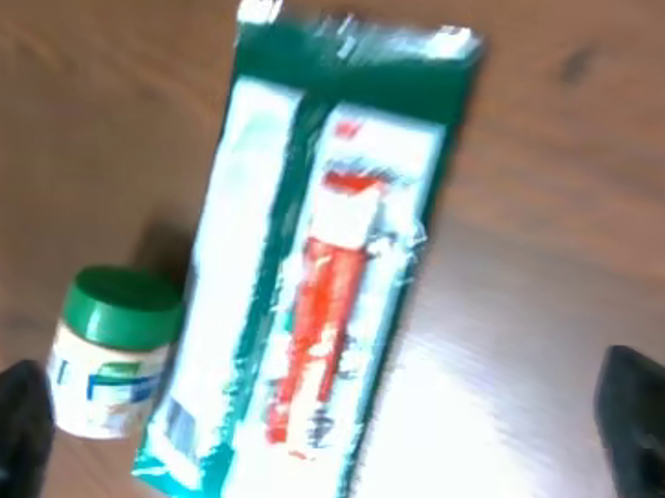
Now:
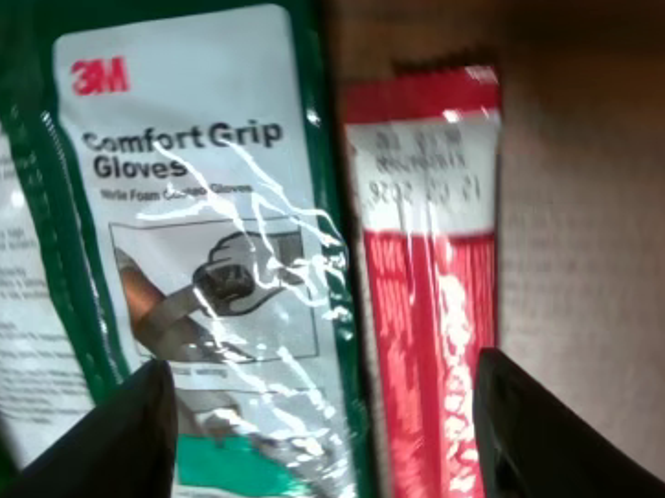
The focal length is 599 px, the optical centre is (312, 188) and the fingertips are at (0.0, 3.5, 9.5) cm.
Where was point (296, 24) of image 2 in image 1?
[439, 142]
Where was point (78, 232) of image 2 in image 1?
[297, 194]
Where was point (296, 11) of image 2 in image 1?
[442, 137]
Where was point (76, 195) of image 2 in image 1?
[305, 177]
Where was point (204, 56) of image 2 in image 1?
[395, 140]
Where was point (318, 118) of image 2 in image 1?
[430, 185]
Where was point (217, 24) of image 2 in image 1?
[406, 129]
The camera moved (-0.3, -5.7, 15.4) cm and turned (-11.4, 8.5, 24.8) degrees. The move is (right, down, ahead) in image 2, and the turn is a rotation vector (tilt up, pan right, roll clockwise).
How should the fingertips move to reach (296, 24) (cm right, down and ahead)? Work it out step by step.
Same point in image 1: (439, 142)
Lens distortion: small
Corrected for the turn = (439, 142) rotated by (11.4, -8.5, -24.8) degrees = (297, -8)
Disparity in y = -8 − 24 = -32 px
Pixels from centre = -8 − 188 = -196 px
Depth = (focal length × move down − pixels from centre × move ahead) / disparity = (599 × (-5.7) − (-196) × 15.4) / (-32) = (-3414.3 − (-3018.4)) / (-32) = -395.9 / (-32) = 12.4 cm
Right of the camera = (x − centre x) × depth / focal length = (296 − 312) × 12.4 / 599 = -0.3 cm
Down from the camera = (y − centre y) × depth / focal length = (24 − 188) × 12.4 / 599 = -3.4 cm
From the fingertips = (right, down, depth) − fingertips = (-0.3, -3.4, 12.4) − (0.0, 3.5, 9.5) = (-0.3, -6.9, 2.9) cm
Would the fingertips close on that exact spot? no
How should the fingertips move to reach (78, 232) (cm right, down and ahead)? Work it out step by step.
Same point in image 1: (297, 194)
Lens distortion: small
Corrected for the turn = (297, 194) rotated by (11.4, -8.5, -24.8) degrees = (187, 102)
Disparity in y = 102 − 232 = -130 px
Pixels from centre = 102 − 188 = -86 px
Depth = (focal length × move down − pixels from centre × move ahead) / disparity = (599 × (-5.7) − (-86) × 15.4) / (-130) = (-3414.3 − (-1324.4)) / (-130) = -2089.9 / (-130) = 16.1 cm
Right of the camera = (x − centre x) × depth / focal length = (78 − 312) × 16.1 / 599 = -6.3 cm
Down from the camera = (y − centre y) × depth / focal length = (232 − 188) × 16.1 / 599 = 1.2 cm
From the fingertips = (right, down, depth) − fingertips = (-6.3, 1.2, 16.1) − (0.0, 3.5, 9.5) = (-6.3, -2.3, 6.6) cm
Would the fingertips close on that exact spot? no
